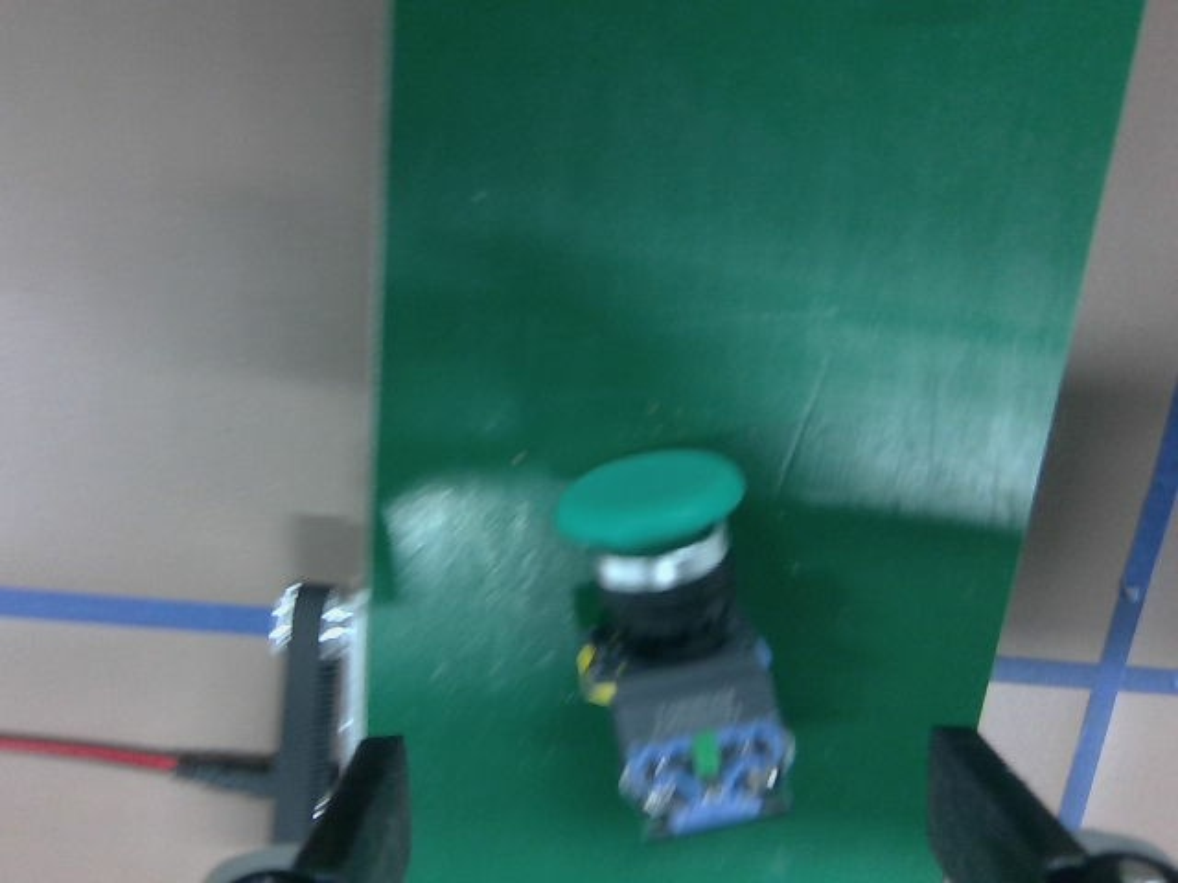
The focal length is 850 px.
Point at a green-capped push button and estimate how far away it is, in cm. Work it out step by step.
Pixel: (645, 504)
Edges: (558, 518), (745, 487)
Span in pixels = √((745 - 558)² + (518 - 487)²) = 190 px
Physical span ≈ 4.2 cm
Distance from the camera = focal length · physical span / span in pixels = 850 · 4.2 / 190 = 18.8 cm
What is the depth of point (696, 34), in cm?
16.9
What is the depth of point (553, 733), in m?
0.201
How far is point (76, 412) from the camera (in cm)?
24.7
